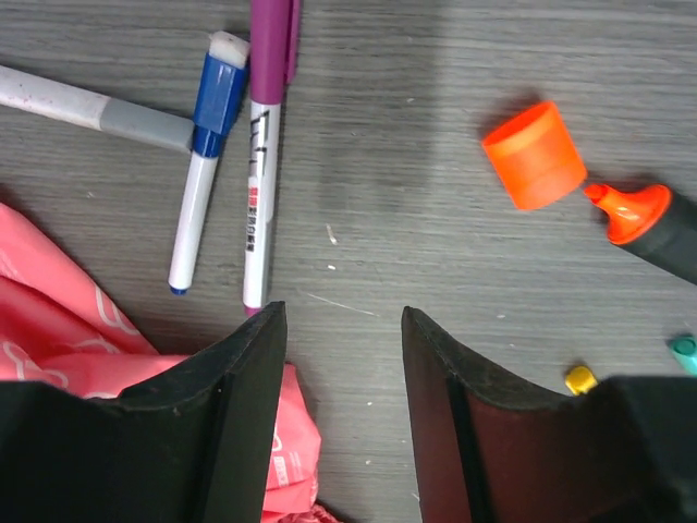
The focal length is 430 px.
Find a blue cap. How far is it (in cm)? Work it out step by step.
Pixel: (223, 81)
Opposite edges: (204, 156), (227, 64)
Apparent span = √((227 − 204)² + (156 − 64)²) = 95 px
Actual span ≈ 3.3 cm
Depth = focal length × actual span ÷ apparent span = 430 × 3.3 ÷ 95 = 14.9 cm
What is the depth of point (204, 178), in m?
0.159
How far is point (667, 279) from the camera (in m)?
0.193
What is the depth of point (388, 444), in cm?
27.7
